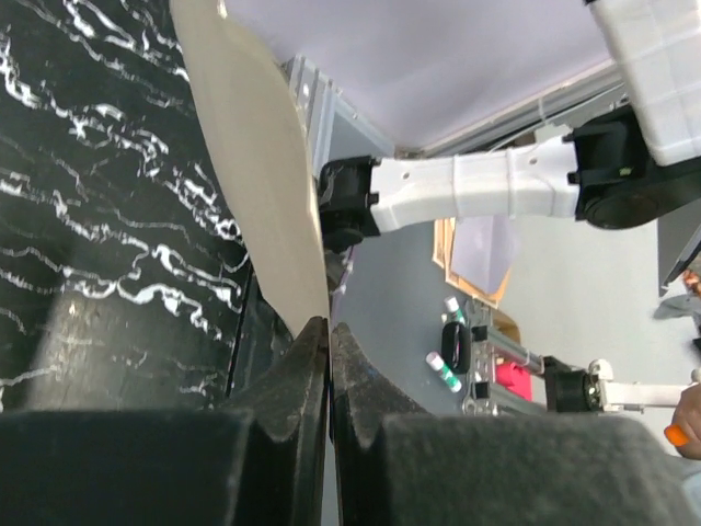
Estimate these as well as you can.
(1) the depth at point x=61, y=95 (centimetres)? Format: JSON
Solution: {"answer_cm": 42.6}
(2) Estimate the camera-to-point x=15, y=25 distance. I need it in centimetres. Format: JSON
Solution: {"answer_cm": 41.0}
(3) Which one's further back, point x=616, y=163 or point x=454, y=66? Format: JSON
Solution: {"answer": "point x=454, y=66"}
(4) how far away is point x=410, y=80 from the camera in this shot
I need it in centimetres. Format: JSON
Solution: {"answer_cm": 73.8}
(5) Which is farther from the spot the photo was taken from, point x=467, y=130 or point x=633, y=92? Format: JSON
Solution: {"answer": "point x=467, y=130"}
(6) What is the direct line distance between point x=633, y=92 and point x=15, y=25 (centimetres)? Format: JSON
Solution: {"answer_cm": 51.1}
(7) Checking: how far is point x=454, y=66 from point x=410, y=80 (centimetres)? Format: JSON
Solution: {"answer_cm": 6.9}
